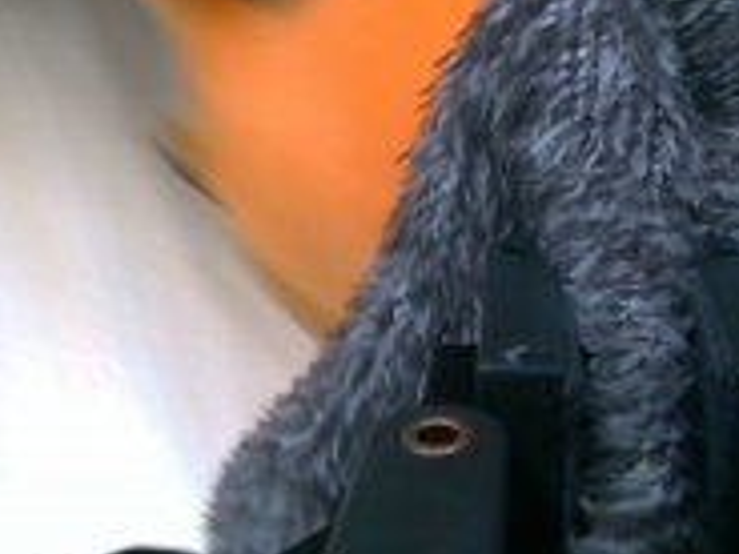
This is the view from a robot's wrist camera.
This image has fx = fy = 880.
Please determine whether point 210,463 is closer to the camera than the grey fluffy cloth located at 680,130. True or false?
False.
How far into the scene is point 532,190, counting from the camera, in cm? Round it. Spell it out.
Nine centimetres.
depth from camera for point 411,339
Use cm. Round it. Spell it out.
Nine centimetres.
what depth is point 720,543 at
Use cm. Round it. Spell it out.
Seven centimetres.
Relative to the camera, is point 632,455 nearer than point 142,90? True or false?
True.
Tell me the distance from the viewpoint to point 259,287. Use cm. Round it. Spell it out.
Twenty centimetres.
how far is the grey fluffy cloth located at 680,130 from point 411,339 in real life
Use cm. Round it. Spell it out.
Four centimetres.
